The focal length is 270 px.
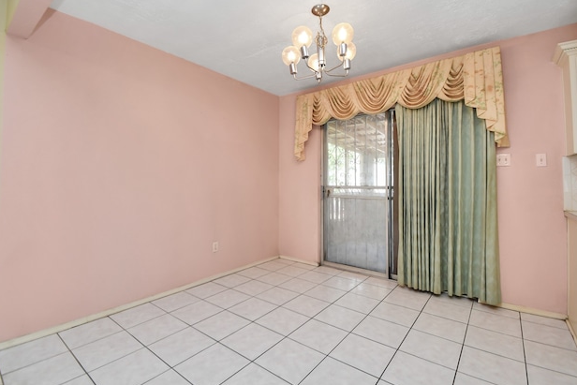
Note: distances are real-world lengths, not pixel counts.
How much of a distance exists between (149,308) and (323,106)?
296cm

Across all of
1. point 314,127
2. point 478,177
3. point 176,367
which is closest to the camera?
point 176,367

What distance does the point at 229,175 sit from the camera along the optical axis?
3.36 metres

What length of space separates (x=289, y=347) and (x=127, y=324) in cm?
134

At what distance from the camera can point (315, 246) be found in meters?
3.75

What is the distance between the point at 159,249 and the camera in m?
2.69

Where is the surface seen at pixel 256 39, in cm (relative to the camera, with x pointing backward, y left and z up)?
(-244, 29, 139)

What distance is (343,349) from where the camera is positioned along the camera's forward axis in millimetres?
1846

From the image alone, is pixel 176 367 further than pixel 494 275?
No

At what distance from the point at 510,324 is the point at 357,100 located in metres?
2.57

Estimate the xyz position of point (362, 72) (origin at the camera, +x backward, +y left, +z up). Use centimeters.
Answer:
(-316, -87, 142)

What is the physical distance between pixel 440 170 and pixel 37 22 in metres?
3.45

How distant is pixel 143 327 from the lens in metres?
2.14

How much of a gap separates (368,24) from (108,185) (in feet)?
8.50

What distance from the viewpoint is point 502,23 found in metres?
2.17

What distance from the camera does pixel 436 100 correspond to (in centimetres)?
271

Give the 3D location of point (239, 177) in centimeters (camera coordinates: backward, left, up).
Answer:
(-349, 64, 20)

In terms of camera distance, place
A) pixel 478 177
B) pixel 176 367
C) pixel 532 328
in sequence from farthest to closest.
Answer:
pixel 478 177, pixel 532 328, pixel 176 367

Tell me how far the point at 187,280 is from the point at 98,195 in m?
1.25

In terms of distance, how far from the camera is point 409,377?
157cm

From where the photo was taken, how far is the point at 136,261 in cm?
252

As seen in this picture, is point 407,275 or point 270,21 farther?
point 407,275

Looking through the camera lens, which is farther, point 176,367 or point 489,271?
point 489,271
